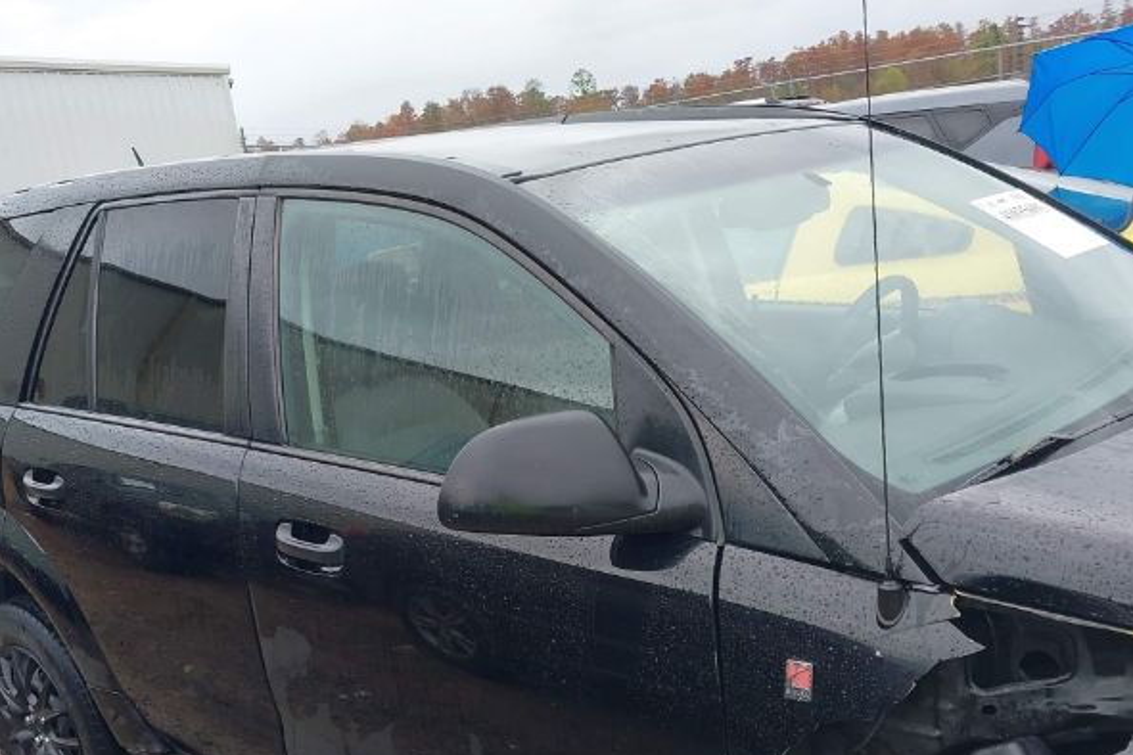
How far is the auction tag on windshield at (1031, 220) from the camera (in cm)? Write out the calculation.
Endpoints: (973, 200), (1104, 244)
True span ≈ 29.9 cm
Span in the image = sqrt((1104 - 973)^2 + (244 - 200)^2) = 138 px
Focal length ≈ 1190 px
Depth = focal length * true span / span in the image = 1190 * 29.9 / 138 = 257.8 cm
